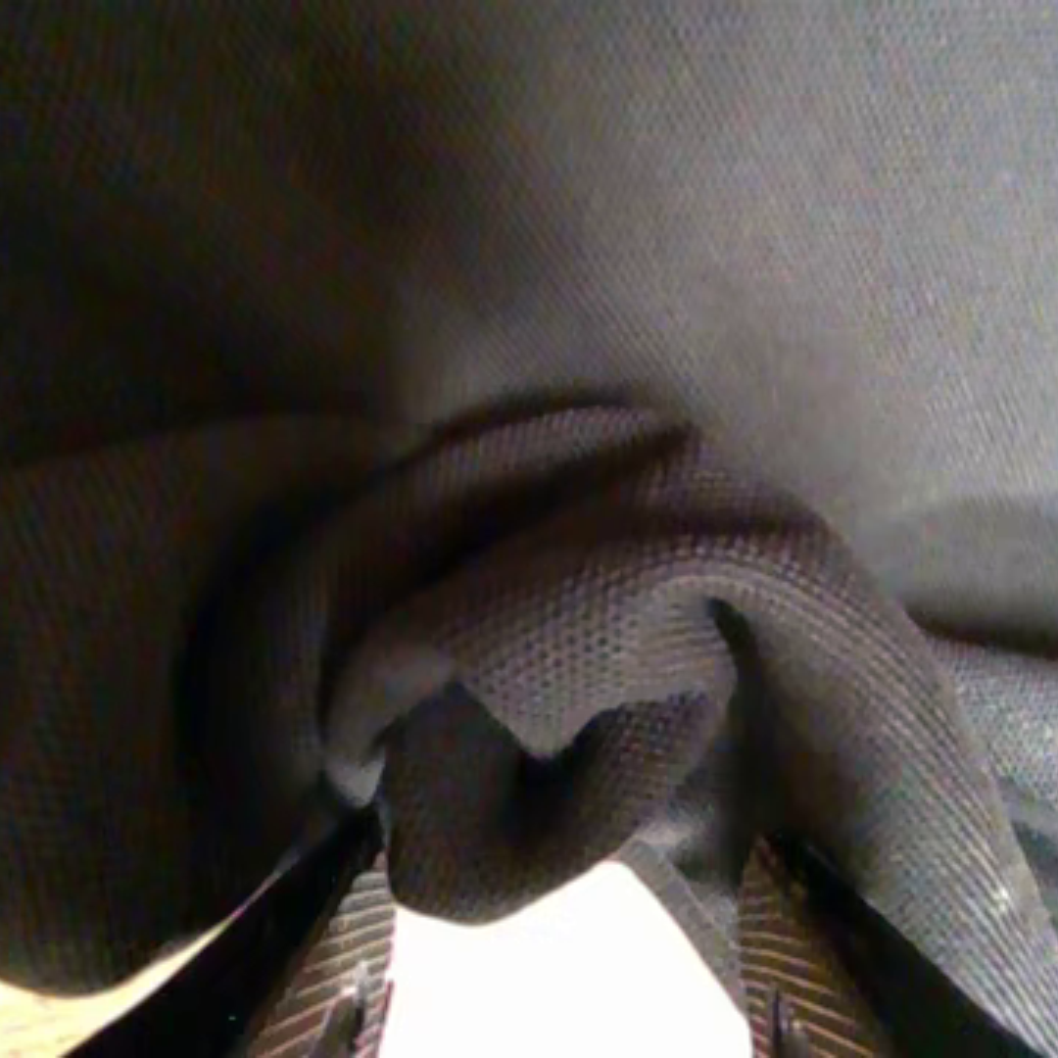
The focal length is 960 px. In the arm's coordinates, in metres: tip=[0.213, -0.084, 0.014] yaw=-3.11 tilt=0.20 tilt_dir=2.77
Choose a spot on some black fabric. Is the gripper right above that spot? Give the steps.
Black fabric: at (139, 292)
Where the gripper would land: (562, 841)
Error right in the picture ≈ -0.033 m
Error up in the picture ≈ 0.053 m
Picture right, in the arm's axes = (cos(yaw), sin(yaw)) = (cos(-3.11), sin(-3.11)) = (-1.000, -0.032)
Picture up, in the arm's axes = (-sin(yaw), cos(yaw)) = (0.032, -1.000)
Move = error right × picture right + error up × picture up = -0.033 × (-1.000, -0.032) + 0.053 × (0.032, -1.000) = (0.035, -0.052) m
Target = tip + move = (0.213, -0.084) + (0.035, -0.052) = (0.248, -0.136) m
Length of the move = √(0.035² + (-0.052)²) = 0.063 m
Lined up (within 0.02 m)? 0.063 ≥ 0.02, so no
